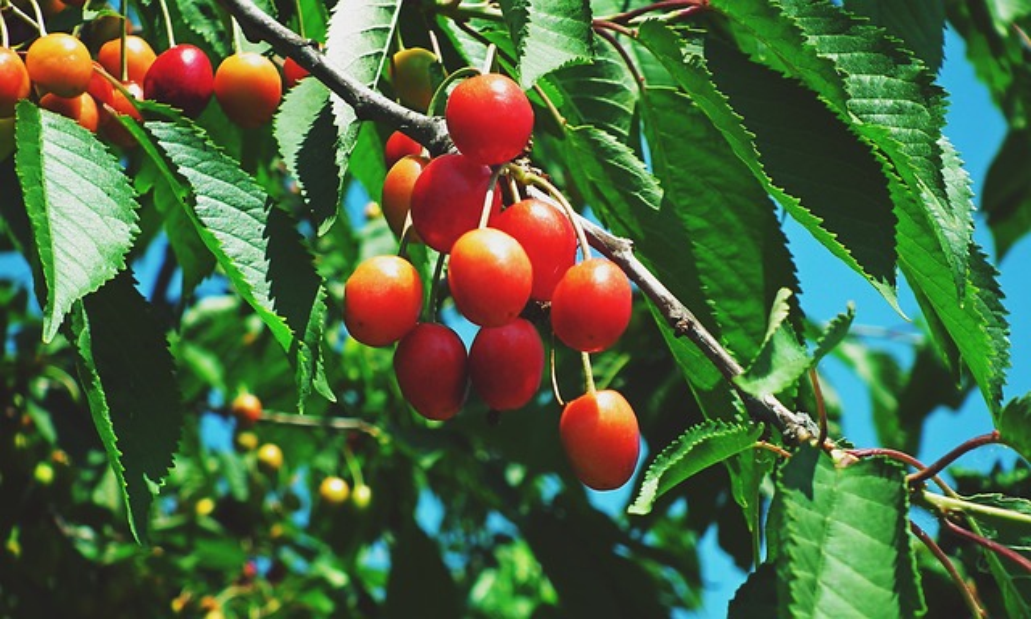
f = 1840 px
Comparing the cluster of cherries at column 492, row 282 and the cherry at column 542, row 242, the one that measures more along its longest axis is the cluster of cherries.
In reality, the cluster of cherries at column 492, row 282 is 0.053 m wide.
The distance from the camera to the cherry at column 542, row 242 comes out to 0.398 m.
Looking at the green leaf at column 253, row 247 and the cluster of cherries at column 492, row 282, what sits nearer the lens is the cluster of cherries.
